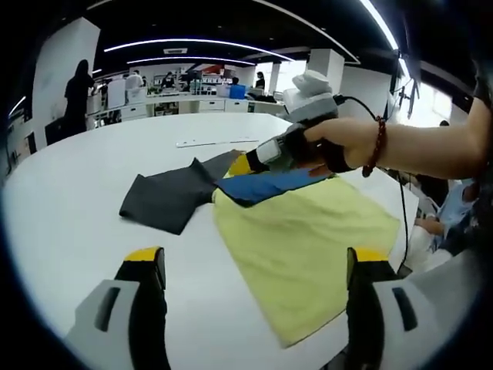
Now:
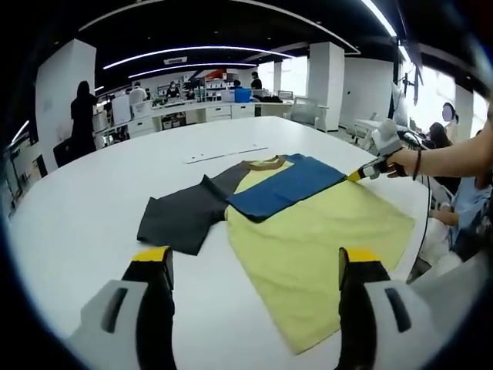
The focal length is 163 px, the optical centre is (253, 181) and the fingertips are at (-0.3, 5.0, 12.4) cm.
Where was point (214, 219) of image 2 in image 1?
[201, 201]
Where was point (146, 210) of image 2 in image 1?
[132, 187]
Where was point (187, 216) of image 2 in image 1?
[174, 196]
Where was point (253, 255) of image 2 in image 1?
[240, 238]
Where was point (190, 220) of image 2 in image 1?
[177, 199]
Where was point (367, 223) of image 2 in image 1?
[356, 220]
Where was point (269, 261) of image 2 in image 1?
[257, 246]
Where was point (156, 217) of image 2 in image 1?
[142, 194]
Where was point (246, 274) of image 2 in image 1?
[232, 257]
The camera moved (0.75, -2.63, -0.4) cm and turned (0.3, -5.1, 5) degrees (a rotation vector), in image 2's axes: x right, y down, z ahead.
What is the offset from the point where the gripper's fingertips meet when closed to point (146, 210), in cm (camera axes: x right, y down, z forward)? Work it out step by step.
Same point in image 1: (132, 187)
Lens distortion: too large to triangulate
Depth by eye ≈ 27.2 cm
Right of the camera ≈ -21.5 cm
Down from the camera ≈ 5.9 cm
From the fingertips = (right, down, depth) − fingertips = (-21.5, 5.9, 27.2) − (-0.3, 5.0, 12.4) = (-21.2, 0.9, 14.8) cm
Would the fingertips close on that exact spot? no
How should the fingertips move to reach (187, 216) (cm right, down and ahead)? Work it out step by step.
Same point in image 1: (174, 196)
Lens distortion: too large to triangulate
Depth by eye ≈ 27.2 cm
Right of the camera ≈ -12.0 cm
Down from the camera ≈ 6.4 cm
From the fingertips = (right, down, depth) − fingertips = (-12.0, 6.4, 27.2) − (-0.3, 5.0, 12.4) = (-11.7, 1.4, 14.8) cm
Would the fingertips close on that exact spot? no
